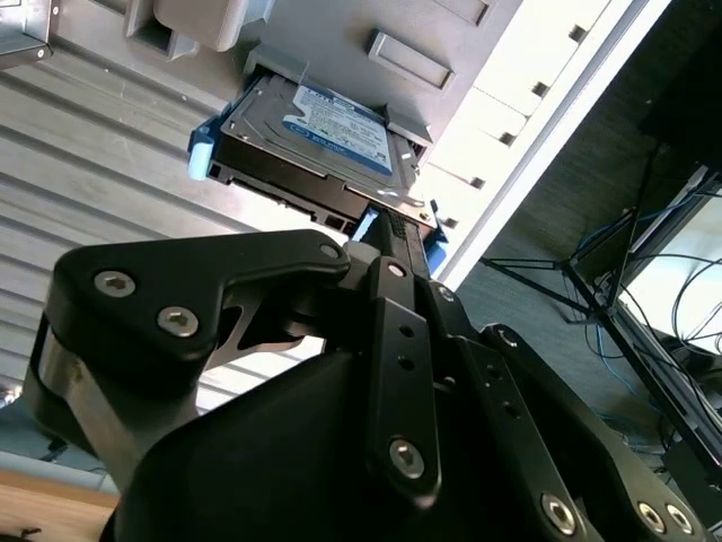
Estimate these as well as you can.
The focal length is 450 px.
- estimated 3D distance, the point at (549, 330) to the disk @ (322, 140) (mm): 1490
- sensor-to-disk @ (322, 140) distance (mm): 212
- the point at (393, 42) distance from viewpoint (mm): 282
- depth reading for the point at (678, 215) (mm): 1129
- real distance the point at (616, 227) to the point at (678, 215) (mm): 146
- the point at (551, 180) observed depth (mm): 1202
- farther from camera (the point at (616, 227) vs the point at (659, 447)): point at (659, 447)
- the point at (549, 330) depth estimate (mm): 1517
